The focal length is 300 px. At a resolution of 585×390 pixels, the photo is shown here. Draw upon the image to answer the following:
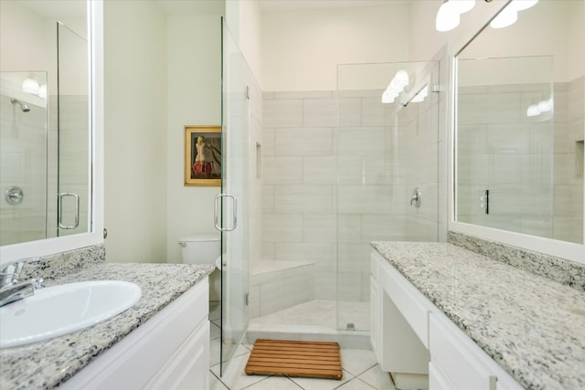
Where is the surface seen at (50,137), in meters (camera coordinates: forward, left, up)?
(1.12, 0.91, 0.22)

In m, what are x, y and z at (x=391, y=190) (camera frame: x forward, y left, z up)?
(2.65, -0.89, 0.04)

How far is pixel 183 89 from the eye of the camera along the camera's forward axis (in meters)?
2.97

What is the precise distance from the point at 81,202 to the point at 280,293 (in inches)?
75.6

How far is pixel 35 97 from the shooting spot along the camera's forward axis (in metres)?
1.06

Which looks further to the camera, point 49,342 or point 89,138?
point 89,138

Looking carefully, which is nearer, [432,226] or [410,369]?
[410,369]

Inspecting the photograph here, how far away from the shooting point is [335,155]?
3.10 meters

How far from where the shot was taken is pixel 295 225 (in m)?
3.12

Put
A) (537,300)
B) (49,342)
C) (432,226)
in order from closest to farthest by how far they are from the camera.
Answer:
(49,342)
(537,300)
(432,226)

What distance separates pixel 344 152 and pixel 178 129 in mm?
1666

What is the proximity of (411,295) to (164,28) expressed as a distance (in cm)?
322

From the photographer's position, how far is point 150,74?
2.70 metres

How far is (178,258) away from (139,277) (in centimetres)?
203

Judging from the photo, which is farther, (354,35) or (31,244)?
(354,35)

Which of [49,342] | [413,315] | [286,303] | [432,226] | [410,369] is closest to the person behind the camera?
[49,342]

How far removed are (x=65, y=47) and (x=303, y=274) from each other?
2482mm

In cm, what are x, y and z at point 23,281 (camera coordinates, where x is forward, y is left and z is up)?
(88, 80, -26)

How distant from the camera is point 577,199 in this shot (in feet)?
3.34

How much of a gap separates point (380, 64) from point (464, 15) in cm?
86

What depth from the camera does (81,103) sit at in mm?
1258

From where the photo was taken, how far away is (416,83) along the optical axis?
2.43 meters

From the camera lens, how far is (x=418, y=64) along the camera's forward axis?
2406 millimetres
